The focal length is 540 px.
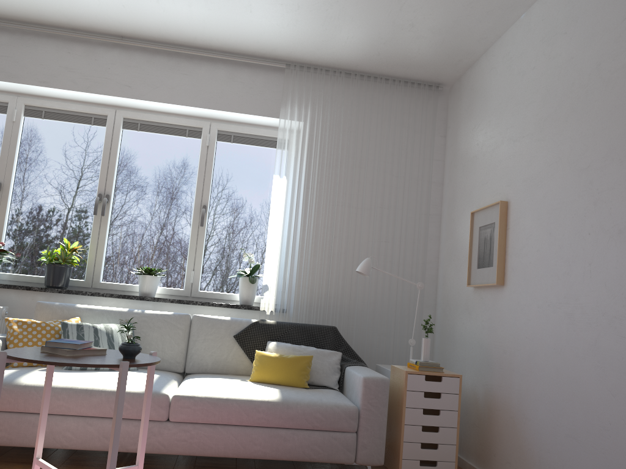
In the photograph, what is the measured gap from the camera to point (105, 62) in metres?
4.21

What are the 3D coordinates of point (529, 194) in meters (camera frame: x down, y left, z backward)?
(-0.29, -1.24, -3.12)

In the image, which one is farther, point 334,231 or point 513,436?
point 334,231

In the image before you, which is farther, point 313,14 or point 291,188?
point 291,188

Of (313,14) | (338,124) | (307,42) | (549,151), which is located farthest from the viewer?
(338,124)

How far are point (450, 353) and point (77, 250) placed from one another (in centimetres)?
298

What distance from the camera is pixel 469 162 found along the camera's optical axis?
401cm

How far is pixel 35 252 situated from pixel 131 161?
102 centimetres

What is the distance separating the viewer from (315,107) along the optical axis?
4317 millimetres

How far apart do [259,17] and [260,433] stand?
2711 millimetres

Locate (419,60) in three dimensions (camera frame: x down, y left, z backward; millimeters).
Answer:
(-1404, -817, -4150)

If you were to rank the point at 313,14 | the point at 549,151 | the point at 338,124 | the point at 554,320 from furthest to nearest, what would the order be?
the point at 338,124 > the point at 313,14 > the point at 549,151 > the point at 554,320

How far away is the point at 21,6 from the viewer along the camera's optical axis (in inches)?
152

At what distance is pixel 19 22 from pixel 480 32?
134 inches

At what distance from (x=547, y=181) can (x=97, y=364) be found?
241cm

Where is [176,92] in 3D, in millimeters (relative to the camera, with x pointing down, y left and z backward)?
(-1193, 1070, -4264)

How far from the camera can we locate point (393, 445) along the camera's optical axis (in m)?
3.24

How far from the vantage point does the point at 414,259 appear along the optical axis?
4318 mm

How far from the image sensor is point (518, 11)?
11.1 feet

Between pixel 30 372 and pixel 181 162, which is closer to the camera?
pixel 30 372

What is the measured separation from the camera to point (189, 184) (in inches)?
175

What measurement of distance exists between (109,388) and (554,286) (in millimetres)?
2406

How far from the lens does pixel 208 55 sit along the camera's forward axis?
4262 mm
